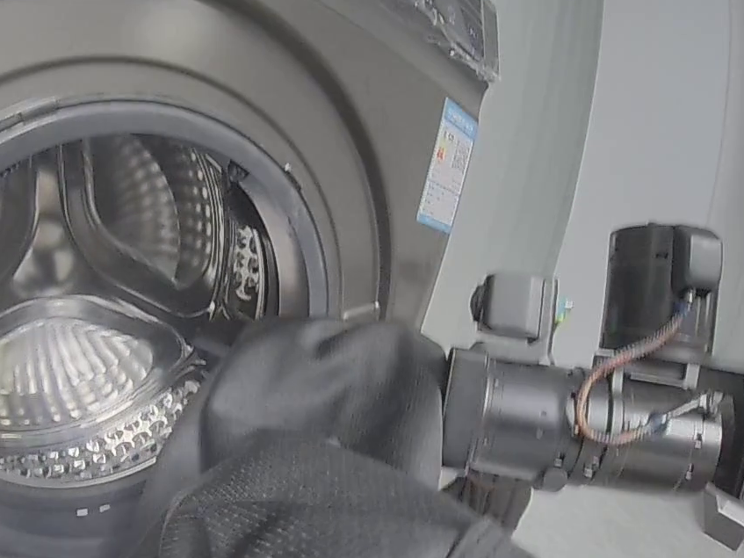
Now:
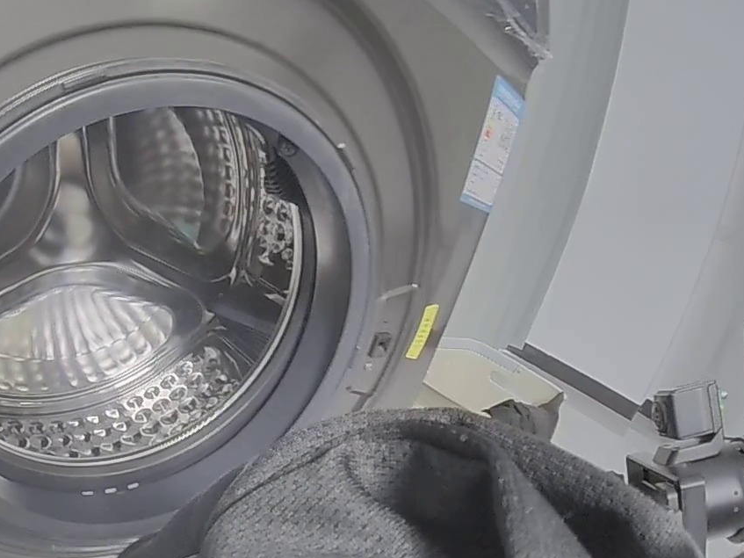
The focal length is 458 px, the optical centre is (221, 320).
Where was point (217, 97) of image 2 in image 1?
[165, 124]
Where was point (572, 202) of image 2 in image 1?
[554, 234]
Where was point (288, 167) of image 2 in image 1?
[243, 192]
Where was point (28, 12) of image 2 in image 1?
out of view
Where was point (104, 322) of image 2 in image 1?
[85, 357]
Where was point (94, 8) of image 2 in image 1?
[52, 45]
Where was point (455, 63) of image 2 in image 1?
[401, 89]
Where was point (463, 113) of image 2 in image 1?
[413, 136]
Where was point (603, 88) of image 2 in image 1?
[579, 120]
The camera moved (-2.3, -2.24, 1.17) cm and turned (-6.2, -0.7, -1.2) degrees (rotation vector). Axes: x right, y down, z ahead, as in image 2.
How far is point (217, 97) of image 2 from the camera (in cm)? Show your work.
Match in image 1: (165, 124)
Lens distortion: too large to triangulate
Depth by eye: about 21.4 cm
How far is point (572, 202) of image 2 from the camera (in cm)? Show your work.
Match in image 1: (554, 234)
Lens distortion: too large to triangulate
Depth by eye: about 184.6 cm
